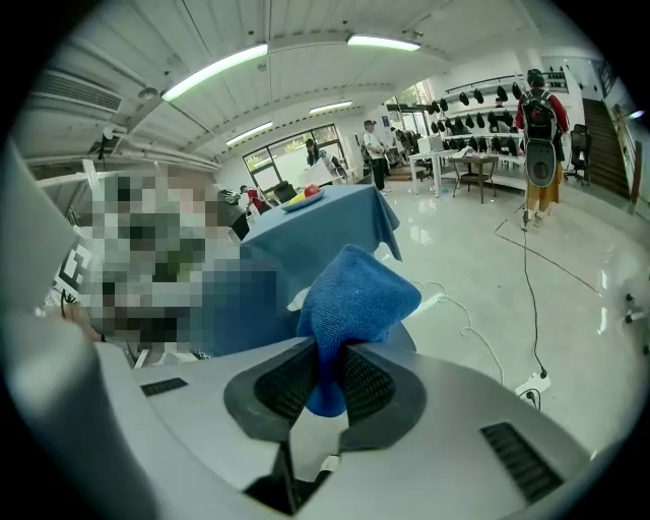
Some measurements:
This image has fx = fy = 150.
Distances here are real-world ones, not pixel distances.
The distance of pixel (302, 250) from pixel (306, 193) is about 10 inches.
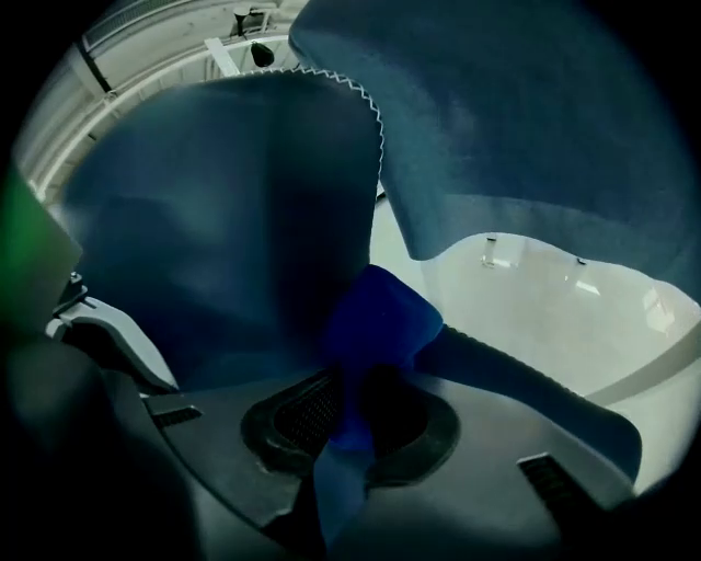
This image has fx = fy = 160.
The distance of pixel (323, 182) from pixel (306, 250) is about 2 inches.
